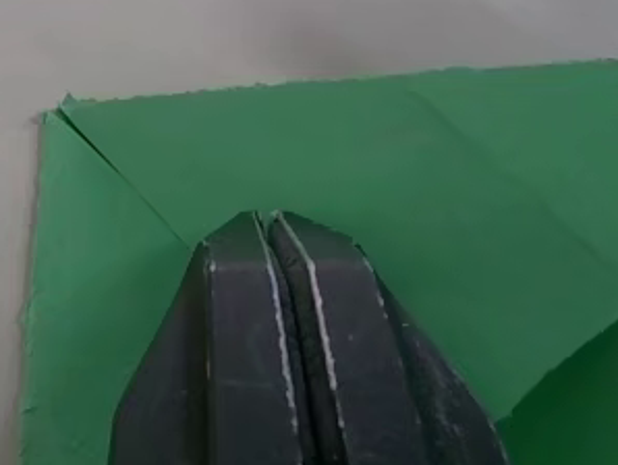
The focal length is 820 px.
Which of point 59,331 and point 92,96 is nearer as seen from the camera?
point 59,331

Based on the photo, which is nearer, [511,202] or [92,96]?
[511,202]

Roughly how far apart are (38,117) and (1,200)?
19mm

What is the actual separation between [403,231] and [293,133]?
20mm

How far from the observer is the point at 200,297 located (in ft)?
0.23

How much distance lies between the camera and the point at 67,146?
12.1 centimetres

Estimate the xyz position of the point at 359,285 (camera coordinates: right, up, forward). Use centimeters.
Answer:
(0.4, -0.5, 7.7)

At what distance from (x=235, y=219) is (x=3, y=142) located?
0.05 m

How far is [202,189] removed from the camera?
0.11 meters

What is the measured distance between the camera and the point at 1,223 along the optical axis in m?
0.12

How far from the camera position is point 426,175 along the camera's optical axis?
0.348ft

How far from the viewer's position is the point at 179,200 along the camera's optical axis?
0.352 ft

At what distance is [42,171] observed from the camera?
12.1 centimetres

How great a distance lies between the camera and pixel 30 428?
9.6cm

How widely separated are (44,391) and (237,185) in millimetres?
36

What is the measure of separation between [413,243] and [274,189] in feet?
0.06

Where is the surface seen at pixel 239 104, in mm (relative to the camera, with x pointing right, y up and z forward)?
(-10, 18, 115)

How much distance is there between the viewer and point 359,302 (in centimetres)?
7.4

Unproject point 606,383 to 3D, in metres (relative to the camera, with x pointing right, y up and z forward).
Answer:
(0.033, -0.017, 0.098)

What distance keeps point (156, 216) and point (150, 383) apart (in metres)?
0.04
